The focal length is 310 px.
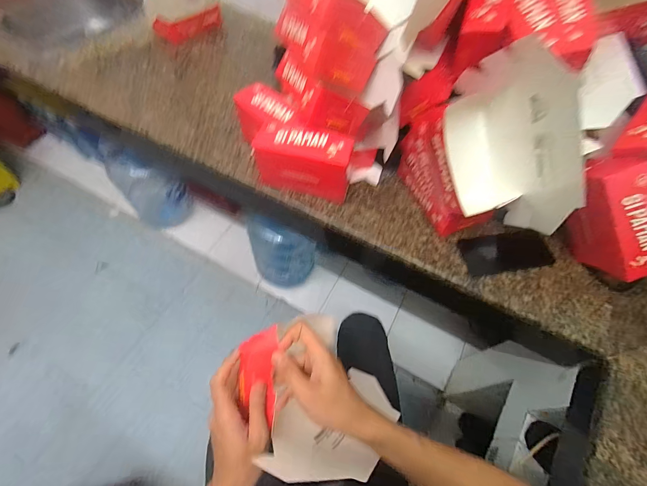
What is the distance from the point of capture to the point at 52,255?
58.80 inches

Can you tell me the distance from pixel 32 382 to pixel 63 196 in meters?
0.912

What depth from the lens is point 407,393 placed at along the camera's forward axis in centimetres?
127.9

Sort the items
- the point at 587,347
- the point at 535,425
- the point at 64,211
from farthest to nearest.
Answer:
the point at 64,211
the point at 535,425
the point at 587,347

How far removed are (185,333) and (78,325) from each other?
1.555ft

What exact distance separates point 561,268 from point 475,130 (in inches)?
12.17

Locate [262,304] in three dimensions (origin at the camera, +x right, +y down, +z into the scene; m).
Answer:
(-0.271, 0.275, 1.367)

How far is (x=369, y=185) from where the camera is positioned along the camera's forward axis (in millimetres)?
658

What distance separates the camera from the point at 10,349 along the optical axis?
1.271m

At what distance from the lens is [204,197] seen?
1481 mm

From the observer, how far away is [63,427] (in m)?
1.155

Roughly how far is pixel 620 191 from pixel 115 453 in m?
1.574

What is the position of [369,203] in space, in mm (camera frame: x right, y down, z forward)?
(93, -81, 630)

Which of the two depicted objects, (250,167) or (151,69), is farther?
(151,69)

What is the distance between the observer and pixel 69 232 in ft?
5.074

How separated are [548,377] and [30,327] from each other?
185.1 cm

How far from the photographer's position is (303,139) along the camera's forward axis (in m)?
0.545

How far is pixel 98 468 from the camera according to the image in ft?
3.536

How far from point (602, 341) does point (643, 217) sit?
0.207m

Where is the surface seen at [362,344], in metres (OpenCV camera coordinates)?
(0.097, 0.254, 0.769)

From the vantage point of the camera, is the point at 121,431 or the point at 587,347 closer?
the point at 587,347

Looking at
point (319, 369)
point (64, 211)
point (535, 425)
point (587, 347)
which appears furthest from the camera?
point (64, 211)

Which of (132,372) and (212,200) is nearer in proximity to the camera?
(132,372)
